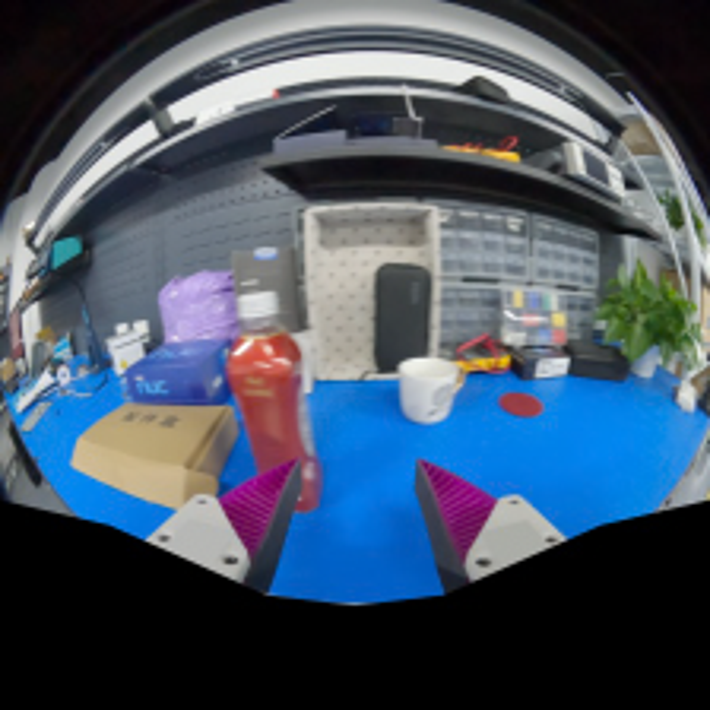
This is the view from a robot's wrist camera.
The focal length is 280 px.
Q: If the camera swivels sideways, in which direction, left or right, does the cardboard box at column 150, row 451 get centred before it is lost?
A: Left.
Q: Which side of the frame, right or left, would you cut away to lose the white cup while keeping the red bottle at column 271, row 397?
A: Right.
Q: Which is horizontally closer to the image's right edge, the red bottle at column 271, row 397 or the white cup?
A: The white cup.
